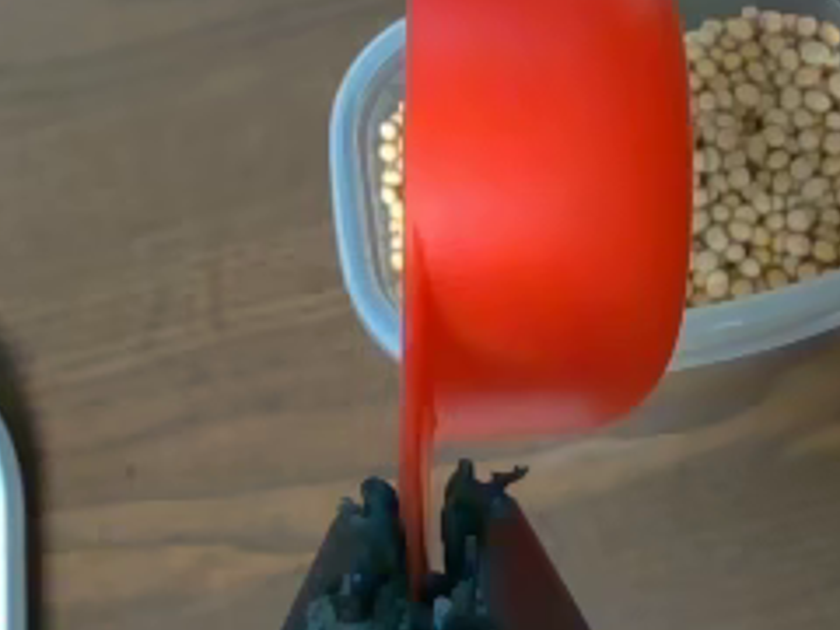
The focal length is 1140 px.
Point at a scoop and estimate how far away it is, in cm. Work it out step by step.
Position in the image: (551, 124)
Opposite edges: (407, 242), (687, 246)
Size in pixels = sqrt((687 - 407)^2 + (246 - 242)^2) = 280 px
True size: about 2.5 cm
Distance = focal length * true size / size in pixels = 1140 * 2.5 / 280 = 10.2 cm
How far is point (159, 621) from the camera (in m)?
0.35
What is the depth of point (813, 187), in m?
0.31
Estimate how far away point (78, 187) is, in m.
0.43
